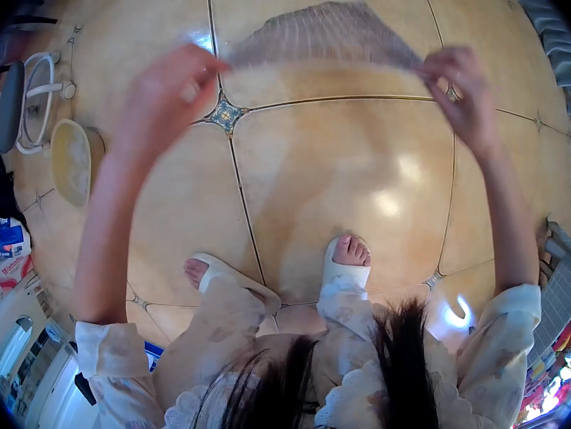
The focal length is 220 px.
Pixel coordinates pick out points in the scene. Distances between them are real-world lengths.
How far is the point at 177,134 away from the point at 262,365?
239 mm

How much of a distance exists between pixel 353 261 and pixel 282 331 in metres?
0.351

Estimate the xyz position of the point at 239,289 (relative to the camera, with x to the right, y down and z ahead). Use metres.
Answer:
(-0.105, 0.173, 0.479)

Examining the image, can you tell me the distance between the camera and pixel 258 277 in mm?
549

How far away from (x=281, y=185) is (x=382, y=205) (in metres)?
0.235

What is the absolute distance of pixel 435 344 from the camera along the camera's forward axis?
0.169 meters

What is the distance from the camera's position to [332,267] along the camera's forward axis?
1.590 feet

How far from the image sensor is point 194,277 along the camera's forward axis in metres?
0.509

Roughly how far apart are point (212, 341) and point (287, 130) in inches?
15.25

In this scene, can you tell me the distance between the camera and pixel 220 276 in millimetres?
469

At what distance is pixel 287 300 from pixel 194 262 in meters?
0.267

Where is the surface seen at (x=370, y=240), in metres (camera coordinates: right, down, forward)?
(0.202, 0.063, 0.496)

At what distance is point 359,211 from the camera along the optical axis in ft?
1.560

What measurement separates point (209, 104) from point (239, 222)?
0.268 m

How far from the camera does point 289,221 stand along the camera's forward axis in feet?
1.602

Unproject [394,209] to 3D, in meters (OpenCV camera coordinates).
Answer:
(0.254, -0.012, 0.469)

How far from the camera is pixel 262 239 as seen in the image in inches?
20.05

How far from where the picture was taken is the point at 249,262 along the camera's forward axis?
0.534m
